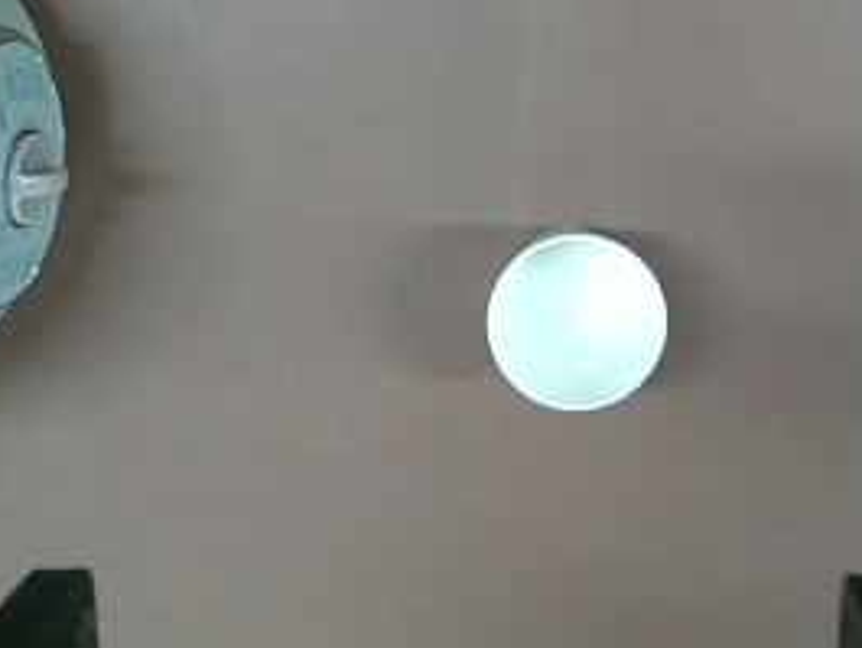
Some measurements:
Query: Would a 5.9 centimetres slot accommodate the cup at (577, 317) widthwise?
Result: no
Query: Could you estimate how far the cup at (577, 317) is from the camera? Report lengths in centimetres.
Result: ~55.0 centimetres
